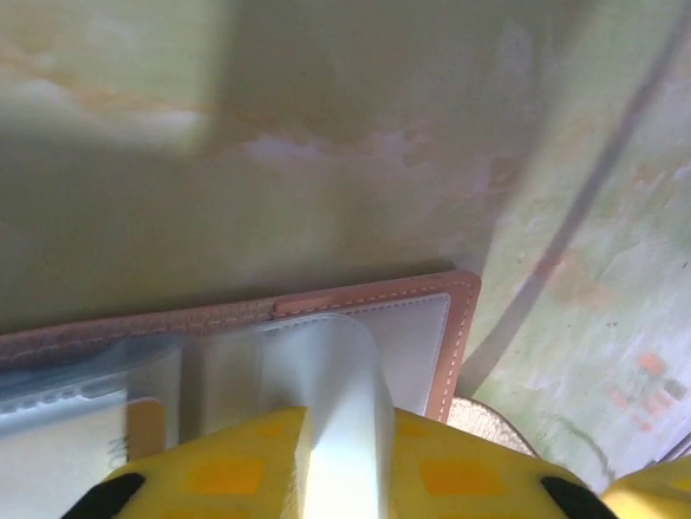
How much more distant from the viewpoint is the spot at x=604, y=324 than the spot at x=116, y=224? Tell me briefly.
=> Just about 12.9 centimeters.
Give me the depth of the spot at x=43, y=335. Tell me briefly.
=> Around 6.4 centimeters.
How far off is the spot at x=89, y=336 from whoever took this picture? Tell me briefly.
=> Roughly 6.7 centimeters.
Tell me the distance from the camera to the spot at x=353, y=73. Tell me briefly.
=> The camera is 8.0 centimeters from the spot at x=353, y=73.
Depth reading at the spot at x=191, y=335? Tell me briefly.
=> I'd say 7.7 centimeters.
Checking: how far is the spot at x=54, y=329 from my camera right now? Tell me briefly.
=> The depth is 6.5 centimeters.
